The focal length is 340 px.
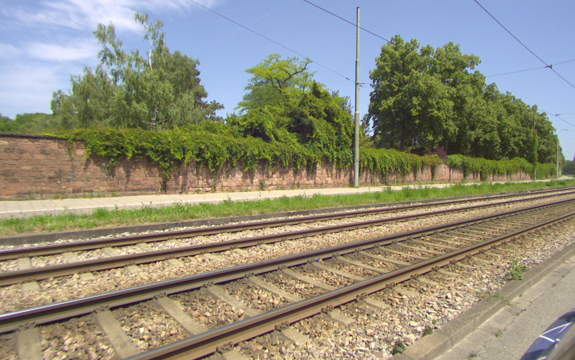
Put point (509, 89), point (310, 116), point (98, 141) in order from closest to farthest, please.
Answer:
point (98, 141) → point (310, 116) → point (509, 89)

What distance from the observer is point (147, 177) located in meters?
13.5

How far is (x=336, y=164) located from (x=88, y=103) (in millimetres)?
28134

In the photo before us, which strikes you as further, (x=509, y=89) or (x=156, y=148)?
(x=509, y=89)

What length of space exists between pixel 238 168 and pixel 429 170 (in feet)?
70.7

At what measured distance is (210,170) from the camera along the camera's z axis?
1527 centimetres

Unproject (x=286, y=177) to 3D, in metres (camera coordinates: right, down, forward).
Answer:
(-0.09, -0.12, 18.81)

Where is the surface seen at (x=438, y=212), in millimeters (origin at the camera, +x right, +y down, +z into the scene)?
(5368, 1109, 12267)

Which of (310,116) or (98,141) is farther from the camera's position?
(310,116)

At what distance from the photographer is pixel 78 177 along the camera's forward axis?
11908 mm

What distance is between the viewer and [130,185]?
515 inches

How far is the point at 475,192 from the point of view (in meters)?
20.7

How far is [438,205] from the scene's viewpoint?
50.0ft

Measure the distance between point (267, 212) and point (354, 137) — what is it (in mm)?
14134

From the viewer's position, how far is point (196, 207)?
949 cm

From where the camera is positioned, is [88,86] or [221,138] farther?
[88,86]

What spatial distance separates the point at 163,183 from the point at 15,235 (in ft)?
25.4

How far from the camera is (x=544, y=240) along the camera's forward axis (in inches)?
306

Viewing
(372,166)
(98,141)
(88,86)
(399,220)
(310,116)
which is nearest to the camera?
(399,220)

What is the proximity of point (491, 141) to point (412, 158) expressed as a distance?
95.7 ft

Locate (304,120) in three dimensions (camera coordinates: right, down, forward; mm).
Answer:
(972, -3315, 19545)

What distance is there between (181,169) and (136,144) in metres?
2.13

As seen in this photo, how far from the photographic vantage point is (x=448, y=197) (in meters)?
17.7
